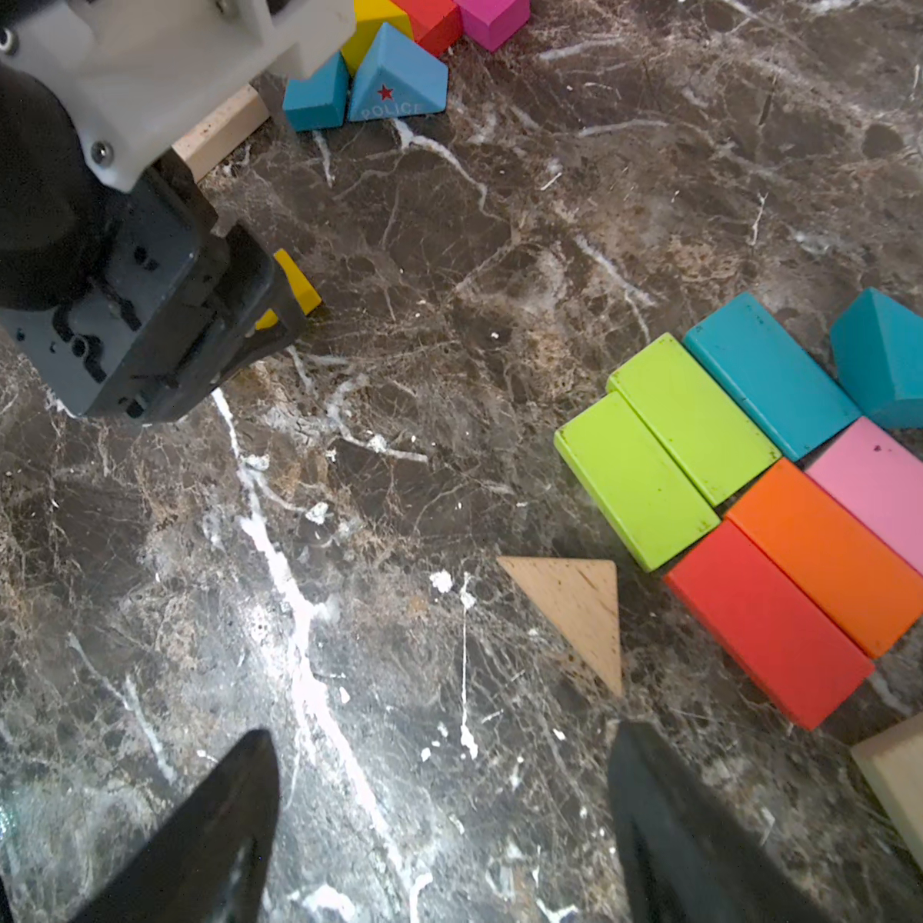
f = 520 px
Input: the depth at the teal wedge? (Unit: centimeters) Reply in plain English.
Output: 17.2 centimeters or so.
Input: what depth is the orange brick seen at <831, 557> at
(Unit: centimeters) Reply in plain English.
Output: Approximately 17.5 centimeters.
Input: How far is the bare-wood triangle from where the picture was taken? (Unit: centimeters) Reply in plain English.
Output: Maybe 17.3 centimeters.
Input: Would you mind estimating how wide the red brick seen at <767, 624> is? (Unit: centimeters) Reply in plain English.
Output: Probably around 3.1 centimeters.
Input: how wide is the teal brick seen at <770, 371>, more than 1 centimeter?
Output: Yes.
